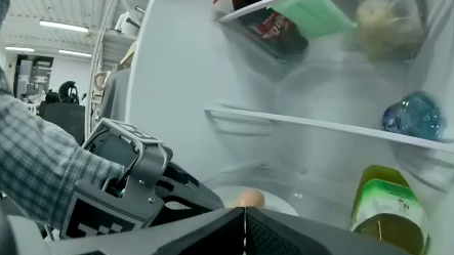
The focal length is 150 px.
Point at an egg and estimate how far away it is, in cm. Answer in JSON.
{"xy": [249, 198], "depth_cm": 21.2}
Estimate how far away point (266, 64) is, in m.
0.439
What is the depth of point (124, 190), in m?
0.099
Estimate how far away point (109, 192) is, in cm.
9.6
